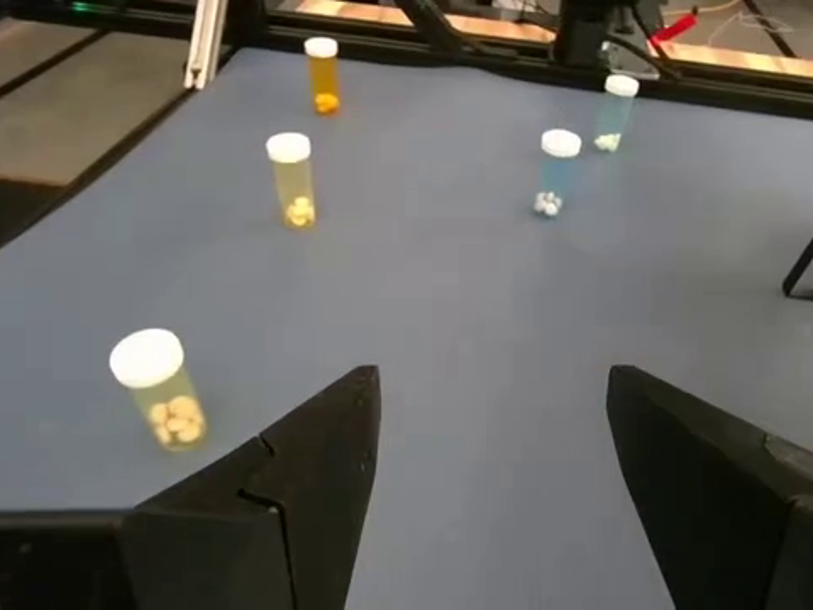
distance gripper fingertips→the pale yellow bottle at (287, 144) in mm? Number only. 297
Work out how far the gripper fingertips are from the white cap at (148, 353). Use mm. Number only. 182
